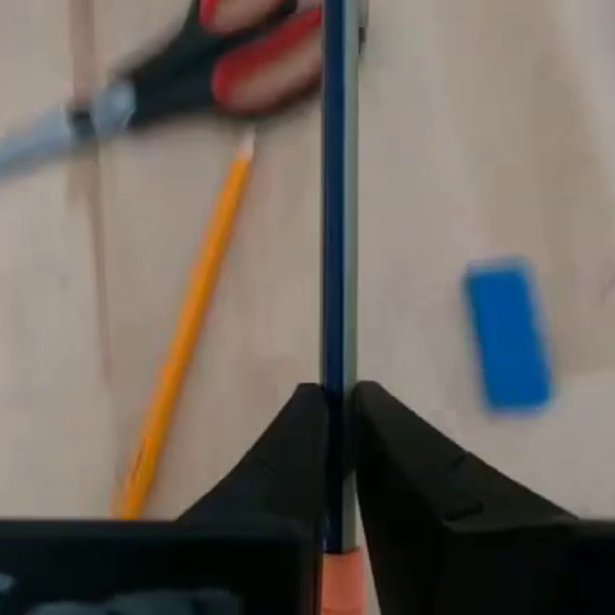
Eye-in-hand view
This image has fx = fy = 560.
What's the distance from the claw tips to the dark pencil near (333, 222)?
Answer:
36 millimetres
